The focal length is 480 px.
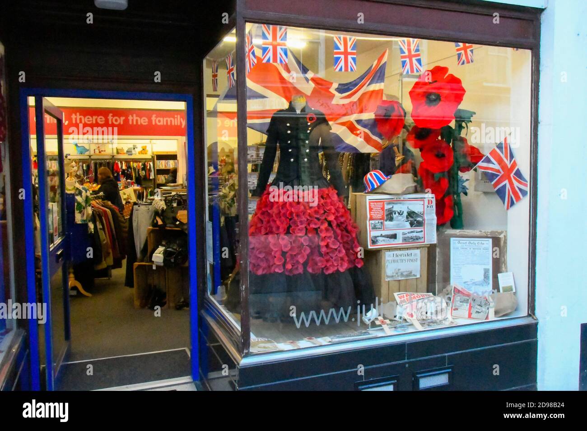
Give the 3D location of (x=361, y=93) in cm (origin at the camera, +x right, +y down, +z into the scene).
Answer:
(48, -87, 343)

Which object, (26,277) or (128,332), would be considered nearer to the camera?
(26,277)

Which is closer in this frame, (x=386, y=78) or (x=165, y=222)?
(x=386, y=78)

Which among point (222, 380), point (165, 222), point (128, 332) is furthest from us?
point (165, 222)

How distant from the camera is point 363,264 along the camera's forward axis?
3.31 metres

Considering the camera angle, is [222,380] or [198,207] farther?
[198,207]

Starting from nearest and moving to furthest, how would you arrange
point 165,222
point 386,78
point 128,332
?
point 386,78
point 128,332
point 165,222

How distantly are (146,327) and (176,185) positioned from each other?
2.77 m

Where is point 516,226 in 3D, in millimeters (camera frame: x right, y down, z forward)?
(1514, 72, 3291)

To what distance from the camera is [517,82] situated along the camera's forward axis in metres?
3.26

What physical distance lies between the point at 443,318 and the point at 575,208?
111 cm

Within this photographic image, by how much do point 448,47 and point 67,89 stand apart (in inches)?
95.8

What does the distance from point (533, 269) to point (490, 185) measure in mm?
683

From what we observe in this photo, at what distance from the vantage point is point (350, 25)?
8.69ft

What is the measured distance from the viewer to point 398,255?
3336 mm

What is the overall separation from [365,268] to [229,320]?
1010 millimetres

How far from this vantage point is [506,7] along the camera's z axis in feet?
9.90

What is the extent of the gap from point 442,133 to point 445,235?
76cm

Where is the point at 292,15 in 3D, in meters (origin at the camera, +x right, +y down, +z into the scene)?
(0.00, -1.05, 2.53)

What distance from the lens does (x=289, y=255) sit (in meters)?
3.10

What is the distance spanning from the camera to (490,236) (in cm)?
343

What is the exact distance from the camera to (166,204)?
17.4ft

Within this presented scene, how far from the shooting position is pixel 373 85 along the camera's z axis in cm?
343
